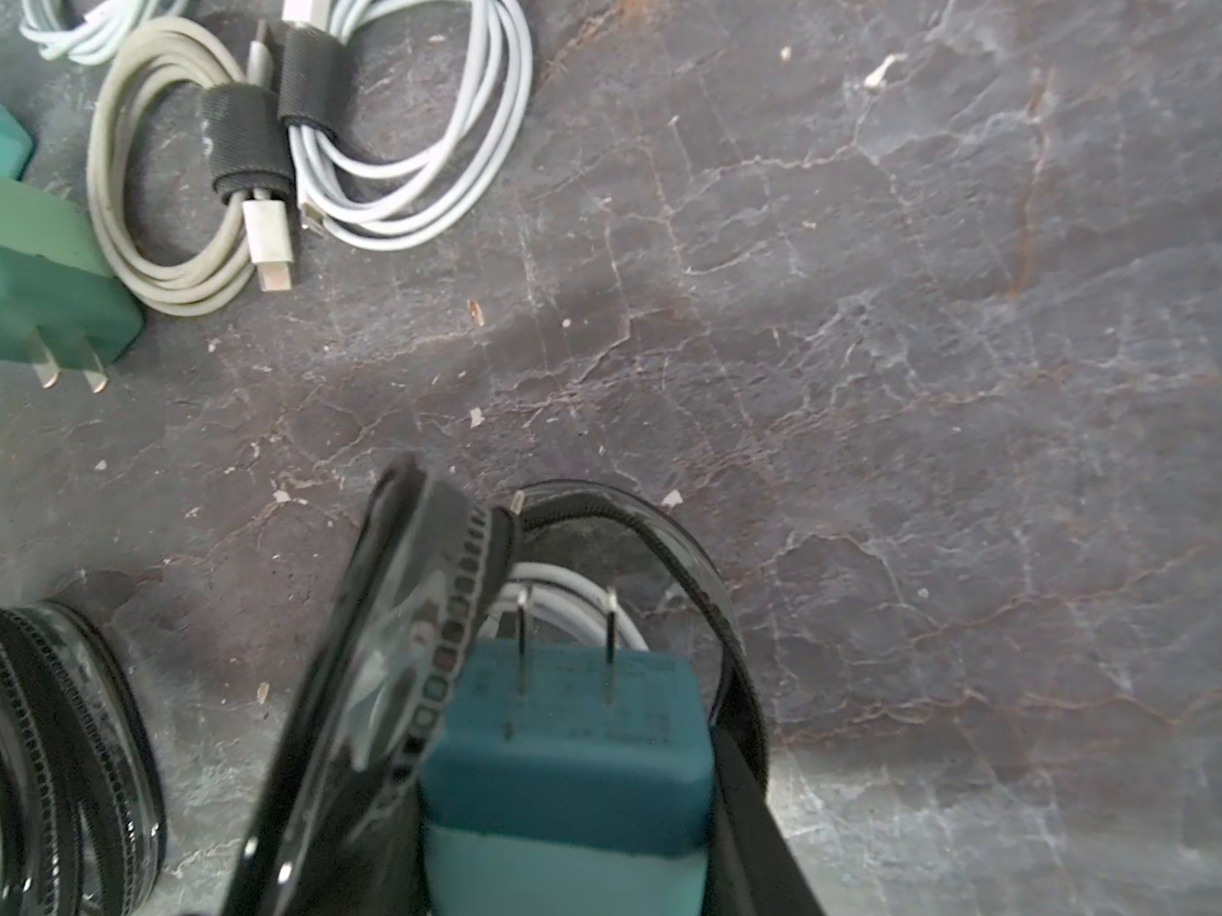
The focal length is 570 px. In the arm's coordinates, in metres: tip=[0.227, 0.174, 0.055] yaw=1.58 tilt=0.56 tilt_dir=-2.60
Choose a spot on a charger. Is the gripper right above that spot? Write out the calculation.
Charger: at (564, 761)
Spot straight below the gripper: (547, 786)
Offset right in the picture: about 0.008 m
Offset up in the picture: about 0.013 m
Picture right, in the arm's axes = (cos(yaw), sin(yaw)) = (cos(1.58), sin(1.58)) = (-0.009, 1.000)
Picture up, in the arm's axes = (-sin(yaw), cos(yaw)) = (-1.000, -0.009)
Move = offset right * picture right + offset up * picture up = 0.008 * (-0.009, 1.000) + 0.013 * (-1.000, -0.009) = (-0.013, 0.008) m
Target = tip + move = (0.227, 0.174) + (-0.013, 0.008) = (0.214, 0.182) m
Distance to move = sqrt((-0.013)^2 + 0.008^2) = 0.015 m
Lined up (within 0.02 m)? 0.015 < 0.02, so yes
